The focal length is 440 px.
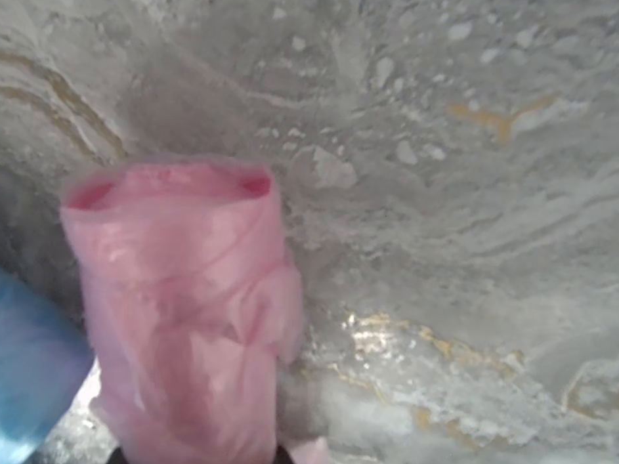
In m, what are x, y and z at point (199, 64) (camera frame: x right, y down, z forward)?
(-0.024, -0.033, 0.089)

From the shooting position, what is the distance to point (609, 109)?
106 mm

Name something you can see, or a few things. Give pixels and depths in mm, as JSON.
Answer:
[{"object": "pink roll", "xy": [178, 314], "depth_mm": 71}]

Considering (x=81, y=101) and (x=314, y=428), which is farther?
(x=314, y=428)

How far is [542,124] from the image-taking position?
10.4 cm

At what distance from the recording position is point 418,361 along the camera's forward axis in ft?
0.385

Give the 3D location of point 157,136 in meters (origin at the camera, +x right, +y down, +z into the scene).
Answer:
(-0.034, -0.020, 0.092)

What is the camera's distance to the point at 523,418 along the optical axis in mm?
126

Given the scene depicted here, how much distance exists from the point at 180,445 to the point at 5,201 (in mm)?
66

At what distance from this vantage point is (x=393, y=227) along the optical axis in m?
0.106

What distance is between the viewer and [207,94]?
0.091 meters

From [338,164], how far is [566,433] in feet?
0.284

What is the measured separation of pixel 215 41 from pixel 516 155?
67 millimetres

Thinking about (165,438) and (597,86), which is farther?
(597,86)

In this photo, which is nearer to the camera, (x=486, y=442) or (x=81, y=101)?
(x=81, y=101)

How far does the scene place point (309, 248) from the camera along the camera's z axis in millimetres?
105

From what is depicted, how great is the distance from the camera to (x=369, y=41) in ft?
0.308
